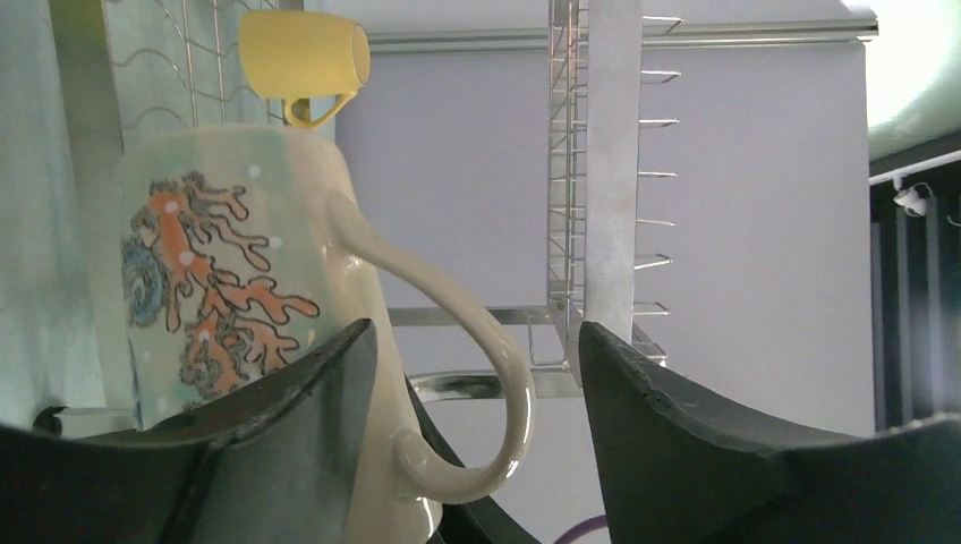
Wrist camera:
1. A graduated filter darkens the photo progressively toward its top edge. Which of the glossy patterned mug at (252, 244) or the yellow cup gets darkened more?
the yellow cup
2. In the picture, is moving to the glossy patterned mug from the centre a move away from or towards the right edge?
away from
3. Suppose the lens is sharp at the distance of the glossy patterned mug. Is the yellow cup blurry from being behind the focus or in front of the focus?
behind the focus
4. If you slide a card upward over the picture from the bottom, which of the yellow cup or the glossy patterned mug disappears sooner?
the glossy patterned mug
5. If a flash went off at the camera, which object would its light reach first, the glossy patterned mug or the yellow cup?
the glossy patterned mug
